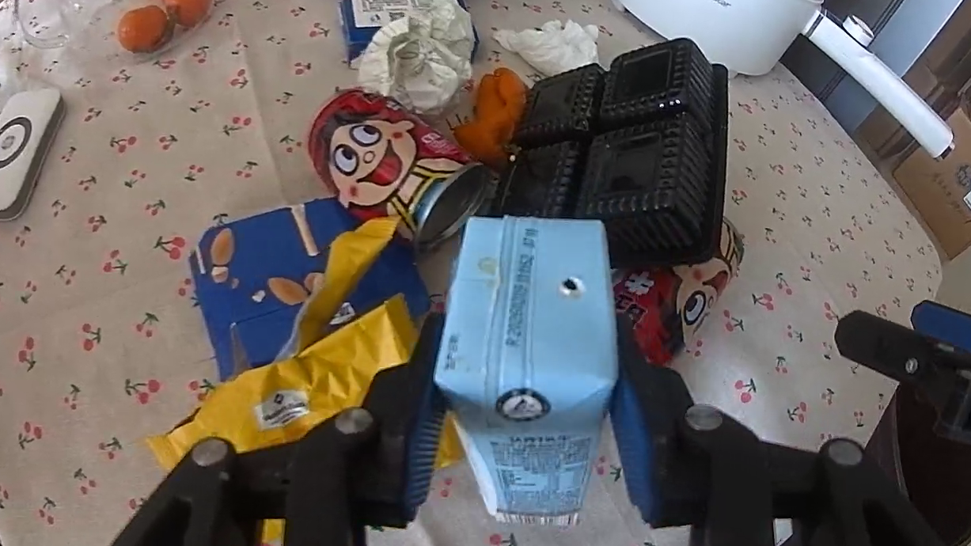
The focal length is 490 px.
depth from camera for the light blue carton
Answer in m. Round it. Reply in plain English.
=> Along the camera's viewing axis, the light blue carton is 0.10 metres out.
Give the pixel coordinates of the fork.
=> I can't find the fork in this picture.
